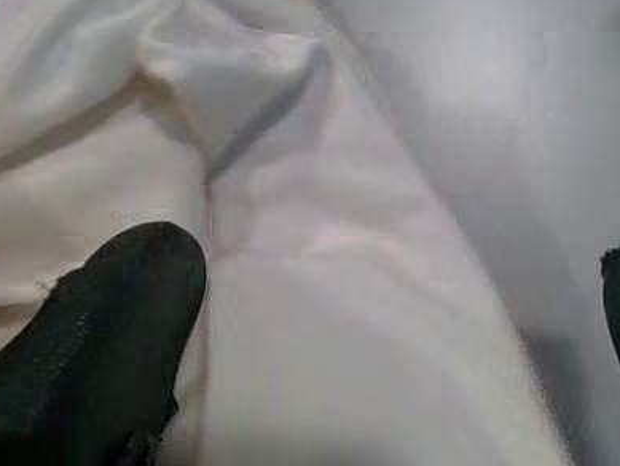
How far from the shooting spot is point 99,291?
0.08 meters

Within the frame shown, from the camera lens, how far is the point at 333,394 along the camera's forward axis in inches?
3.77

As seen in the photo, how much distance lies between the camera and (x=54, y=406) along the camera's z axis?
64 millimetres

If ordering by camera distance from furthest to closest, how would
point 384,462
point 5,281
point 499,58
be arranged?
point 499,58 > point 5,281 > point 384,462

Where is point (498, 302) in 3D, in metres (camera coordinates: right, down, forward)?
(0.030, 0.011, 0.103)

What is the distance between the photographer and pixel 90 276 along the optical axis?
83 mm

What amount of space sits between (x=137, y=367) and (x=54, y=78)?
0.06 metres

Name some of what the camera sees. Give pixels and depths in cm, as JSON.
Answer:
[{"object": "white fabric", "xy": [356, 355], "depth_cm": 10.0}]

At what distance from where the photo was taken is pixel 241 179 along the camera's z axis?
128 mm

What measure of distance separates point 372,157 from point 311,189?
0.51 inches

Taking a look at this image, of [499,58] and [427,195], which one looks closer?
[427,195]

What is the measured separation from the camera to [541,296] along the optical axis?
0.449ft

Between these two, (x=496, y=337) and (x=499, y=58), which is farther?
(x=499, y=58)

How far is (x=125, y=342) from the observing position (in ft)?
0.25

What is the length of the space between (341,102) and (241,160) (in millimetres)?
23

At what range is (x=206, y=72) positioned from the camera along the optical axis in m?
0.12

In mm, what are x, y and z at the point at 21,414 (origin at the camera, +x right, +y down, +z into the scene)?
(-26, 16, 62)

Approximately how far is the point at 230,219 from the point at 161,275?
3.7 cm
